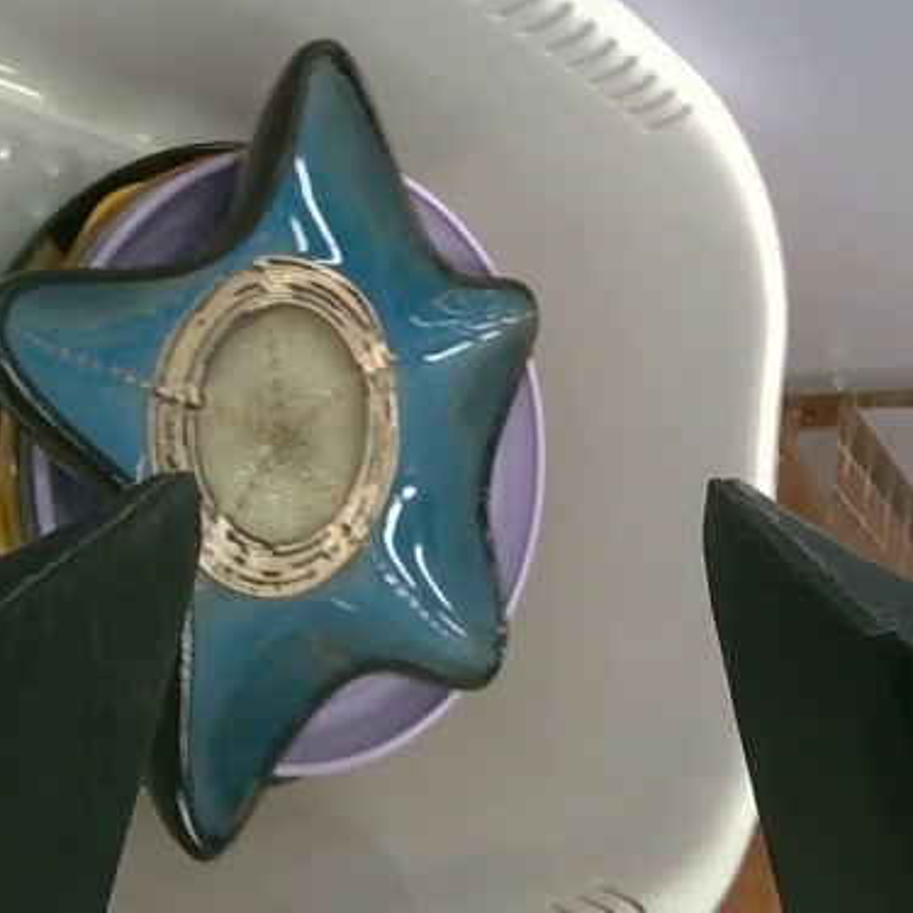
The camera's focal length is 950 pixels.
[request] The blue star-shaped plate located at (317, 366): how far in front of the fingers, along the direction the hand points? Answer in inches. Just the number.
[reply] 4.6
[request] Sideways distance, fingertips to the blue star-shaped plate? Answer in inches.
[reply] left: 2.0
